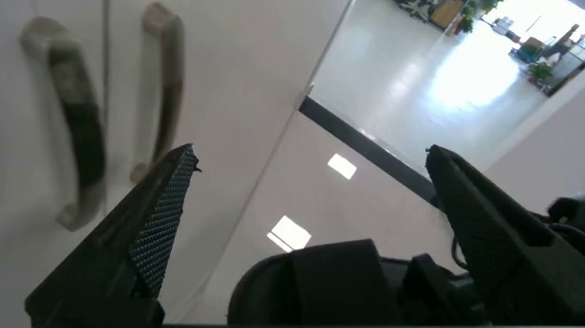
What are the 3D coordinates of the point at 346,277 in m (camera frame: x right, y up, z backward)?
(0.042, -0.090, -0.244)

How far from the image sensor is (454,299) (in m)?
0.243

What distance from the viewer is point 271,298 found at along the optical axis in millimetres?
244

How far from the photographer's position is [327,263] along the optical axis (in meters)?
0.252

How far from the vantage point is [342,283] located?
0.241m

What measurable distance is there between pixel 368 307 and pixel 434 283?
6.7 centimetres

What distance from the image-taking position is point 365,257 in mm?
254

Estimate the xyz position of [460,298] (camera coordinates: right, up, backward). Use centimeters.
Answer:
(13.1, -10.6, -24.1)

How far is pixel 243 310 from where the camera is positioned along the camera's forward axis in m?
0.237

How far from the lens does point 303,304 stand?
23.2 cm

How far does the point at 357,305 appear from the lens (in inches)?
9.12

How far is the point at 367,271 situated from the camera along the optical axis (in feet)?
0.808

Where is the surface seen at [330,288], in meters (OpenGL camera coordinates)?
(0.030, -0.097, -0.238)
